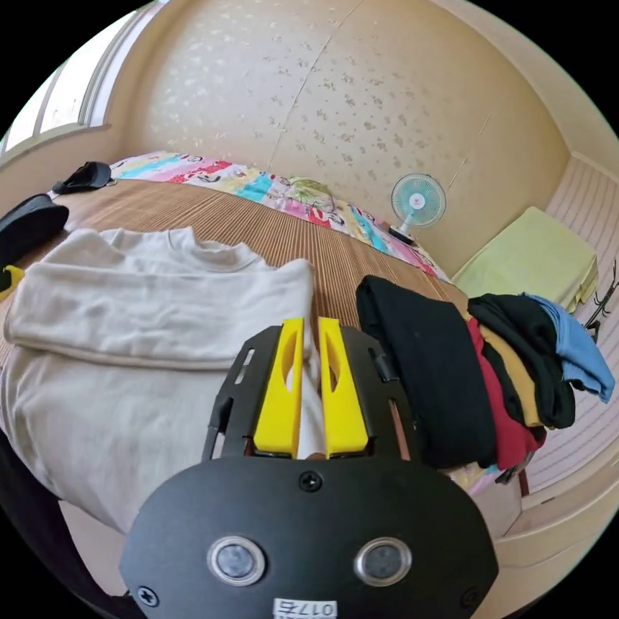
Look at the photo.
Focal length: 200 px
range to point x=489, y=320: 34.7 cm
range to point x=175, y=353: 18.7 cm
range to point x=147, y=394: 15.1 cm
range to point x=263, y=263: 37.6 cm
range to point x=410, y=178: 105.3 cm
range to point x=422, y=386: 24.3 cm
